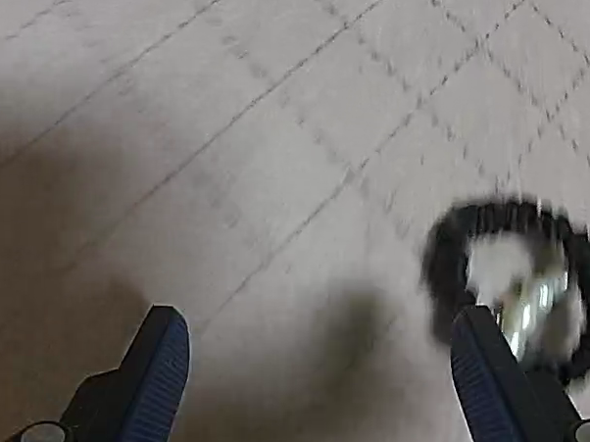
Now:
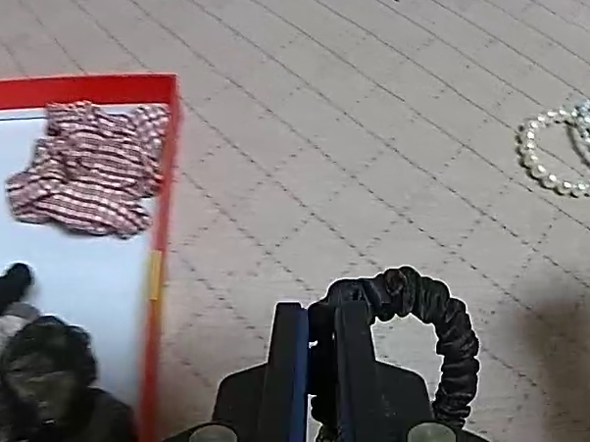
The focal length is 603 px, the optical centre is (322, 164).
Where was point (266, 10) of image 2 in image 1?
out of view
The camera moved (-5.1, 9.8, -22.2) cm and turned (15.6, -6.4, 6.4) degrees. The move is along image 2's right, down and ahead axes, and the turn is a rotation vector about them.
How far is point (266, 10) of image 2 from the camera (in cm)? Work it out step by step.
Same point in image 1: out of view, so can't triangulate
Estimated depth ≈ 43.2 cm
